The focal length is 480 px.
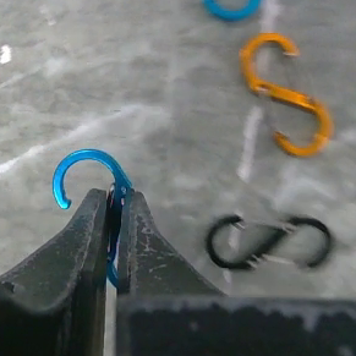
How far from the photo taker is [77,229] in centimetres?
10.6

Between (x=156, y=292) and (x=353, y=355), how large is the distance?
0.044 meters

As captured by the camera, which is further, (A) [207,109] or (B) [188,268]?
(A) [207,109]

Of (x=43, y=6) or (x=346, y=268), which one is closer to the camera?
(x=43, y=6)

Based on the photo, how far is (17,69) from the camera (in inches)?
7.06

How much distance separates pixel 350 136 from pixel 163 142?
77 mm

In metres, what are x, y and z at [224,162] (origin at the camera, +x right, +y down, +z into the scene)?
(0.018, -0.007, 0.195)

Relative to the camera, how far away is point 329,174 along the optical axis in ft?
0.662

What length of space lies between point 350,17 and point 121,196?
0.125 m

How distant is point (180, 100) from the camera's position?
0.189m

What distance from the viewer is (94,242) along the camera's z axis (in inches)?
3.90

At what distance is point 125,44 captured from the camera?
0.602 ft

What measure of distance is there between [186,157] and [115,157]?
28mm

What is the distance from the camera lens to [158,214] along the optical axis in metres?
0.194

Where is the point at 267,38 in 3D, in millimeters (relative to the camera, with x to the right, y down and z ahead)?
(34, -54, 185)

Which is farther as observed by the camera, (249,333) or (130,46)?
(130,46)

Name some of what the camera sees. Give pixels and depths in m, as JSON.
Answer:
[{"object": "blue S-shaped clip", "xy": [88, 176], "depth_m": 0.189}]

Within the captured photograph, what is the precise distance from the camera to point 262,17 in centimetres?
18.9
